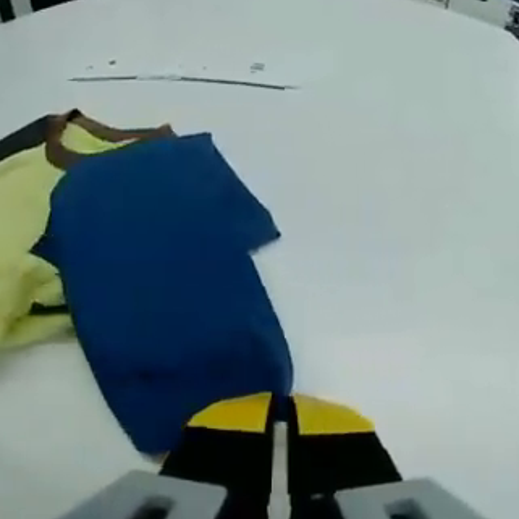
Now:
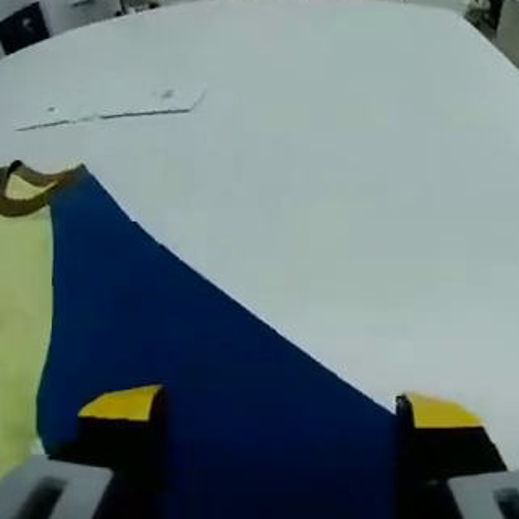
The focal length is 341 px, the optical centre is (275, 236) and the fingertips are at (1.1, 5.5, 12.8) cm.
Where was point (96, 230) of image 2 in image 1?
[173, 191]
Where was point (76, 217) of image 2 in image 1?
[152, 176]
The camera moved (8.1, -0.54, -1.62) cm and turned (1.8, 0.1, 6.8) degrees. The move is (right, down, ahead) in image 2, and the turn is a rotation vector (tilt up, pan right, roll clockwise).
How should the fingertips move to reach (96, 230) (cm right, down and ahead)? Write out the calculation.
In image 1: (173, 191)
Lens distortion: too large to triangulate
Estimated depth ≈ 22.3 cm
Right of the camera ≈ -13.0 cm
Down from the camera ≈ -0.4 cm
Offset = (right, down, depth) − fingertips = (-13.0, -0.4, 22.3) − (1.1, 5.5, 12.8) = (-14.1, -5.9, 9.5) cm
Would the fingertips close on that exact spot? no
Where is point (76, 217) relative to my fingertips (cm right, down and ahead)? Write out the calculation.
In image 1: (152, 176)
Lens distortion: too large to triangulate
Estimated depth ≈ 23.4 cm
Right of the camera ≈ -15.5 cm
Down from the camera ≈ -1.5 cm
Offset = (right, down, depth) − fingertips = (-15.5, -1.5, 23.4) − (1.1, 5.5, 12.8) = (-16.6, -7.0, 10.6) cm
Would the fingertips close on that exact spot? no
